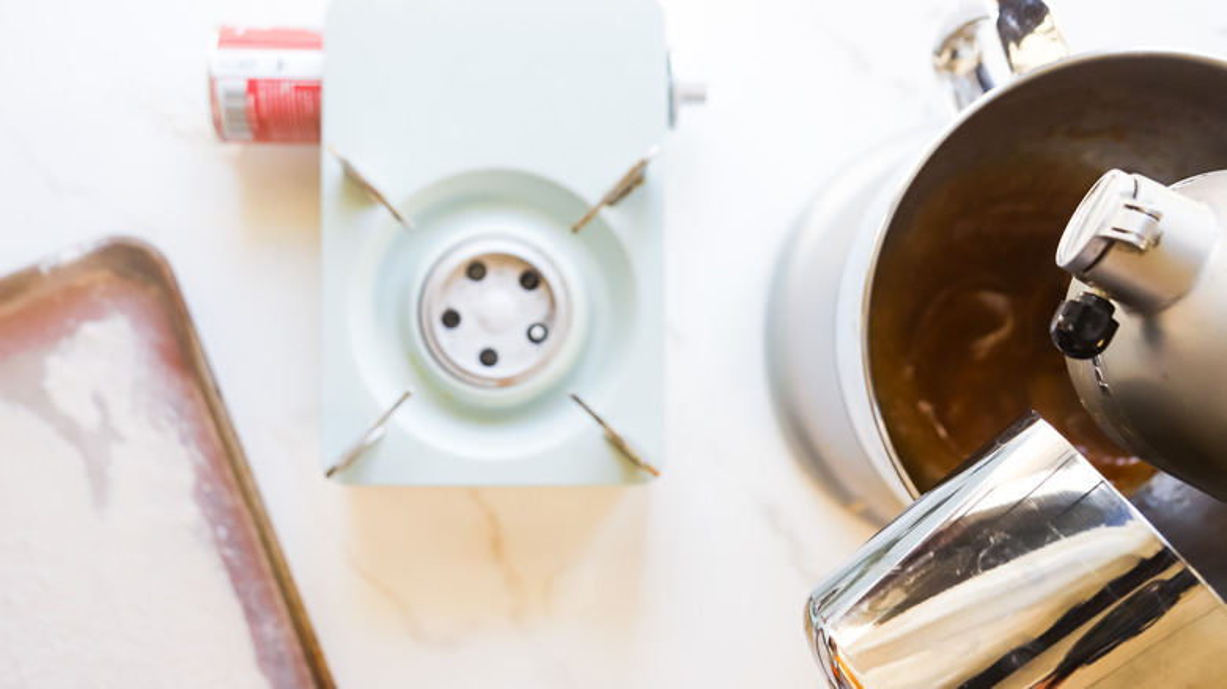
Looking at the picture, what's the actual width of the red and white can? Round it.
around 7 cm

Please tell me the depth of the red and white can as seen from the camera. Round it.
around 81 cm

